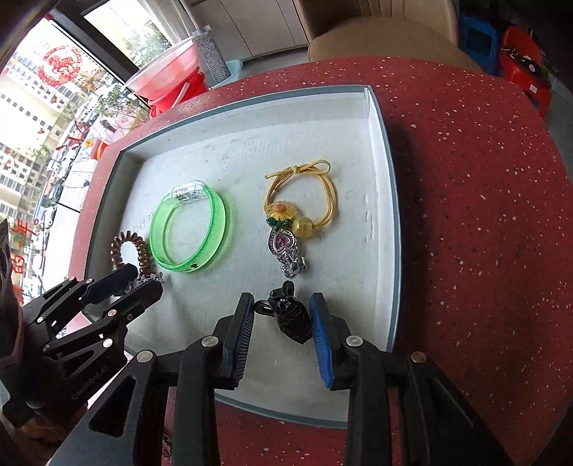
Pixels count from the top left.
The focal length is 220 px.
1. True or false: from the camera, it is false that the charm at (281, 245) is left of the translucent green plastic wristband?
true
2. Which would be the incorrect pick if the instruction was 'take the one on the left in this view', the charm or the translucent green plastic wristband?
the charm
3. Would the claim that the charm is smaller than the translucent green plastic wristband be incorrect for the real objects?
no
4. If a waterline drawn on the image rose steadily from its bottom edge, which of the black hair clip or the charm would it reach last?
the charm
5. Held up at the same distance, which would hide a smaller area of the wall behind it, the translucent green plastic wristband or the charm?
the charm
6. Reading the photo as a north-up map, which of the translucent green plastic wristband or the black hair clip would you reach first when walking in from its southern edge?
the black hair clip
